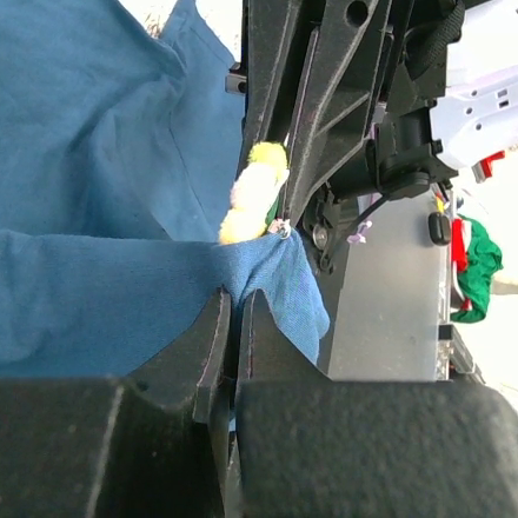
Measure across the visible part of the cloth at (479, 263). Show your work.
True span ≈ 24.6 cm
Edge pixels: (473, 321), (484, 227)
Span in pixels = √((484 - 473)² + (321 - 227)²) = 95 px
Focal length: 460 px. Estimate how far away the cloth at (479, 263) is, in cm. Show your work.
Depth = focal length × true span / span in pixels = 460 × 24.6 / 95 = 119.1 cm
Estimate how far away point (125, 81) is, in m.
0.314
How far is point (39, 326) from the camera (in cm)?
19.5
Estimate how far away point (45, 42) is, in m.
0.270
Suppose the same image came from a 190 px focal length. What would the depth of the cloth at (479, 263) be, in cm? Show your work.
Depth = focal length × true span / span in pixels = 190 × 24.6 / 95 = 49.2 cm
